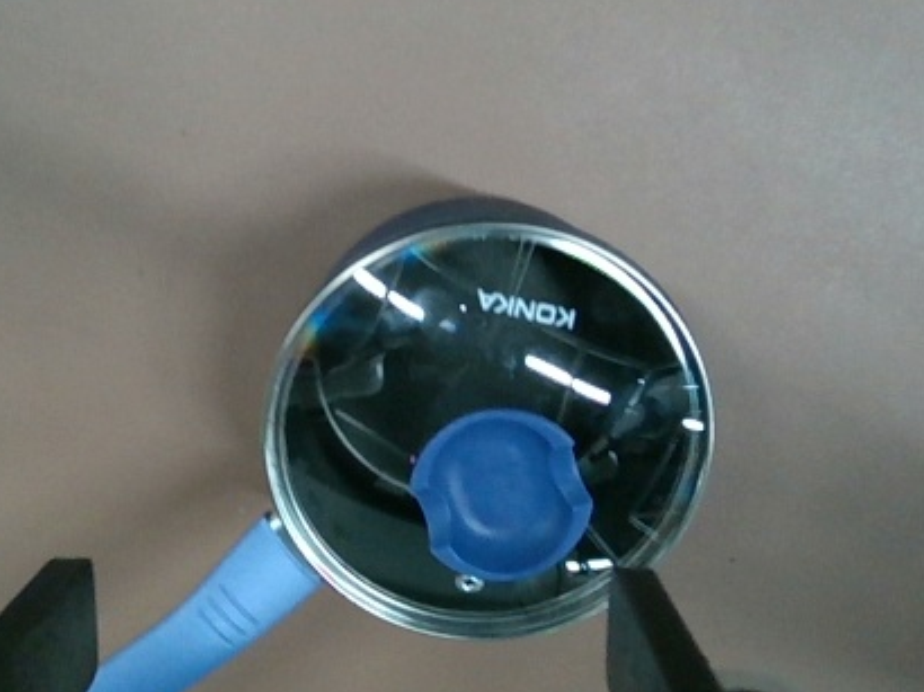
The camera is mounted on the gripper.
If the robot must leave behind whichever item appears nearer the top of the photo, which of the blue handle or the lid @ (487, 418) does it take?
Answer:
The blue handle.
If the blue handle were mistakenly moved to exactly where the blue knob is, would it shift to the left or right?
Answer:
Right.
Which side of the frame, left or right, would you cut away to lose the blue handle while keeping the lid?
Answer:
Left.
